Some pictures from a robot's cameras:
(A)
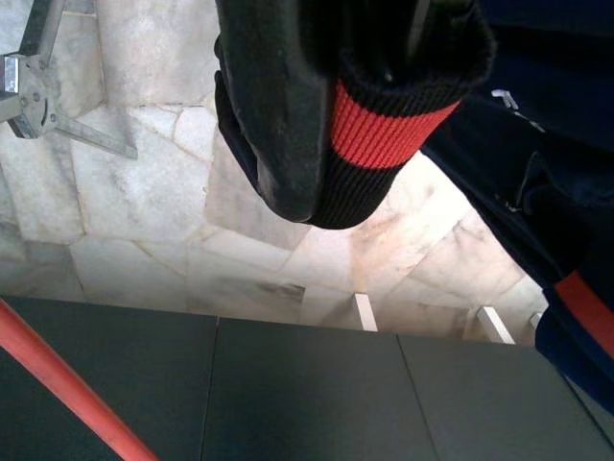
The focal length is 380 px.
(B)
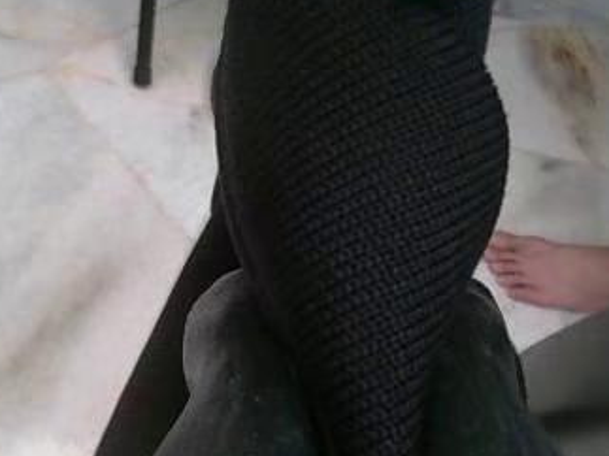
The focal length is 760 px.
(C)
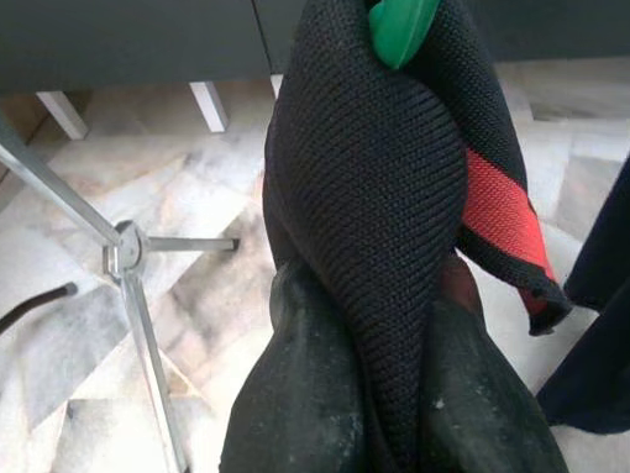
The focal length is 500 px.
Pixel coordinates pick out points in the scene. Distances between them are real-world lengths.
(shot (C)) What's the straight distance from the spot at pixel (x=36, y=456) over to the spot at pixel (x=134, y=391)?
roughly 0.180 metres
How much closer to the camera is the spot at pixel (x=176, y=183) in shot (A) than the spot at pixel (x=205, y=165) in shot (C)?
0.324 metres
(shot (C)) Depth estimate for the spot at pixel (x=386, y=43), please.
roughly 0.066 metres
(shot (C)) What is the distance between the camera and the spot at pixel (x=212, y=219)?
roughly 1.038 metres
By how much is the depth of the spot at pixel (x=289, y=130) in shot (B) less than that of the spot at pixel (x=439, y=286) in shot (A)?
1.005 metres
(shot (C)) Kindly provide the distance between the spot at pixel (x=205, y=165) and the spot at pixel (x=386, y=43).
roughly 1.121 metres
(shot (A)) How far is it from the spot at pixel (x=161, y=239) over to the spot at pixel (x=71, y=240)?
roughly 0.204 metres
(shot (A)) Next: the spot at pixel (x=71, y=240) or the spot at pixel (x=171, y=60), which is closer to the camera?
the spot at pixel (x=171, y=60)
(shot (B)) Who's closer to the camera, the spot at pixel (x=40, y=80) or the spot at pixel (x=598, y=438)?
the spot at pixel (x=598, y=438)
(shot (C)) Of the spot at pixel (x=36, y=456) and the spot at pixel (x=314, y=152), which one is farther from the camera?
the spot at pixel (x=36, y=456)
